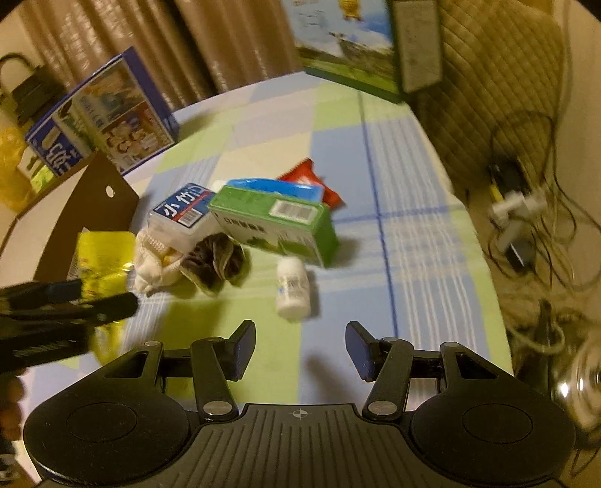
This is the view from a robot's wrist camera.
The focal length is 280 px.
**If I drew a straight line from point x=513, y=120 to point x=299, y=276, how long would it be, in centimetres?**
67.3 centimetres

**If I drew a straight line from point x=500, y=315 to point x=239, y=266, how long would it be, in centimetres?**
24.5 centimetres

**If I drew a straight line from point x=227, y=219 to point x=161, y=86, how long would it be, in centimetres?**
165.5 centimetres

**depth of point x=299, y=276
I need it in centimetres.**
23.2 centimetres

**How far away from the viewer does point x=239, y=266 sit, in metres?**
0.276 metres

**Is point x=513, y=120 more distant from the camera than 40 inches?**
no

